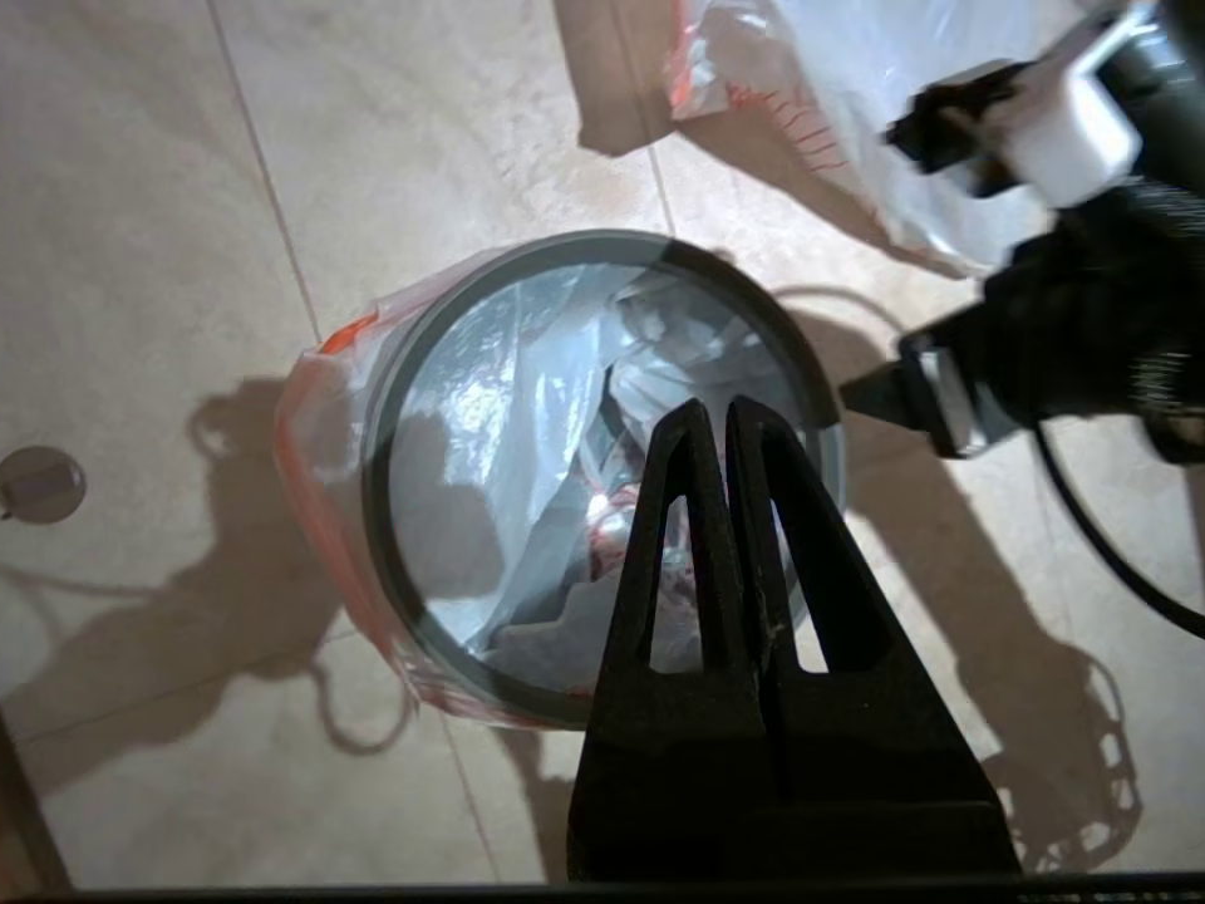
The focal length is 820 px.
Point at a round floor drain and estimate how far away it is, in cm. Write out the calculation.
Position in the image: (39, 484)
Opposite edges: (40, 445), (40, 524)
Apparent size = 524 − 445 = 79 px
True size ≈ 6.0 cm
Distance from the camera = focal length × true size ÷ apparent size = 820 × 6.0 ÷ 79 = 62.3 cm
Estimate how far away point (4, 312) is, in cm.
61.1
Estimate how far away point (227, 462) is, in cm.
64.7
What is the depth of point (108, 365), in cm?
62.6
